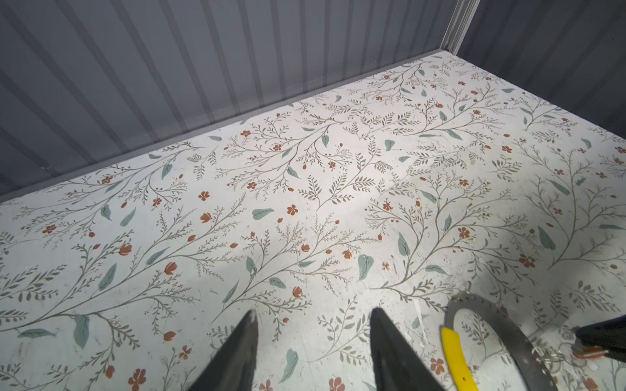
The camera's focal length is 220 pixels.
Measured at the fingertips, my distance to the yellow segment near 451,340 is 22.0 centimetres.
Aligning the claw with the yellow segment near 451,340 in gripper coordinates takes 14.7 centimetres to the right and 14.3 centimetres down.
